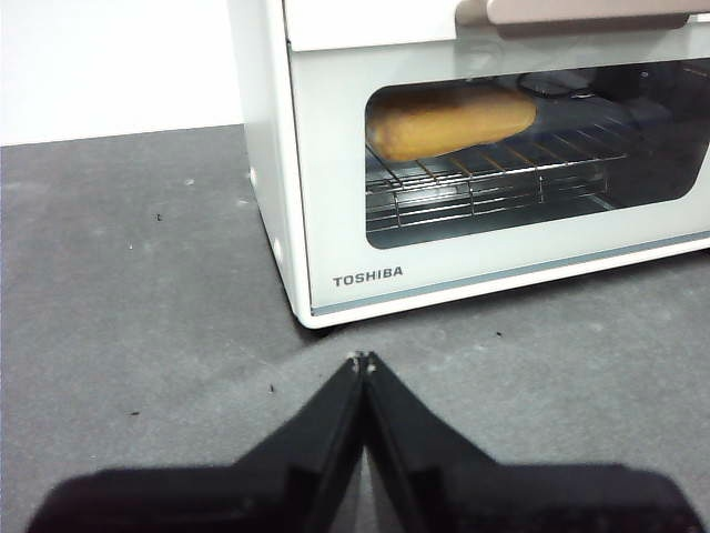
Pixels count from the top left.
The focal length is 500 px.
Operator: How far the fingers are from the oven located at (333, 168) in cm? A rough figure will do.
Robot: 15 centimeters
Operator: Would the TOSHIBA lettering located at (368, 277) remain out ahead of the end effector after it moves 8 centimeters forward? Write 1 for yes and 0 for no.
Robot: 1
